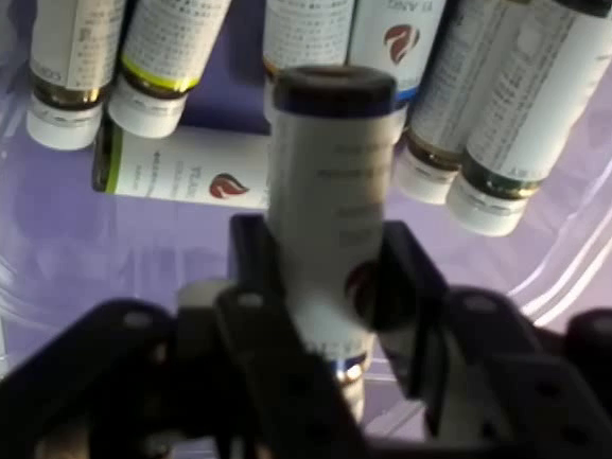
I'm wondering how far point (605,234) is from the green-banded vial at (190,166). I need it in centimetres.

16.9 centimeters

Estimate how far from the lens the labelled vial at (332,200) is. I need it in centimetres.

15.2 centimeters

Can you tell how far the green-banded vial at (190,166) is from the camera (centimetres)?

24.0 centimeters

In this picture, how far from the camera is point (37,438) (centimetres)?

9.2 centimeters

